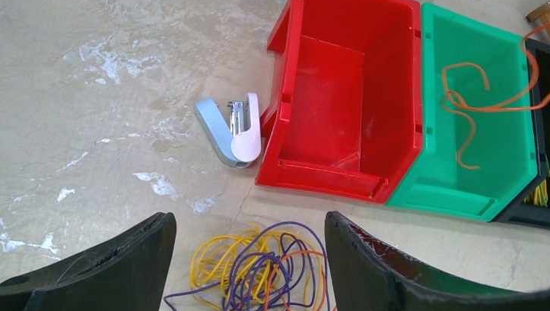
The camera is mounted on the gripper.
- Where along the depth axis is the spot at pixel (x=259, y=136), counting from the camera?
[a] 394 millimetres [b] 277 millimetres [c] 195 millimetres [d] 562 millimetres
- [b] 277 millimetres
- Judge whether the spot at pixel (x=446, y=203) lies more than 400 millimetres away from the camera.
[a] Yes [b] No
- [b] No
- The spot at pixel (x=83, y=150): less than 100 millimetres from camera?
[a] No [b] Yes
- [a] No
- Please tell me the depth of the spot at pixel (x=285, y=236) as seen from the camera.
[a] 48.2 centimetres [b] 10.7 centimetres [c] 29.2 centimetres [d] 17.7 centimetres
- [c] 29.2 centimetres
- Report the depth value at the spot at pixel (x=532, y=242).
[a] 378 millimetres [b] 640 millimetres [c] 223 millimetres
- [a] 378 millimetres
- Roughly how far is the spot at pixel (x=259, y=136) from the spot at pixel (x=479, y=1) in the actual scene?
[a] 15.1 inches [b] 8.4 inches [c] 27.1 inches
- [a] 15.1 inches
